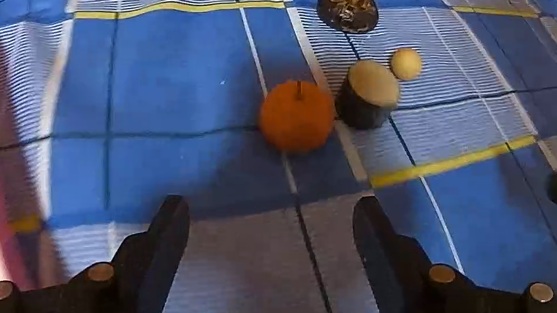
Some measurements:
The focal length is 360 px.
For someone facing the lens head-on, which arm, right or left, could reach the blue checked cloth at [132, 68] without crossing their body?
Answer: Right
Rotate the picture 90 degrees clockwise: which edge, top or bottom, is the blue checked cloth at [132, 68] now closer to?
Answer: Top
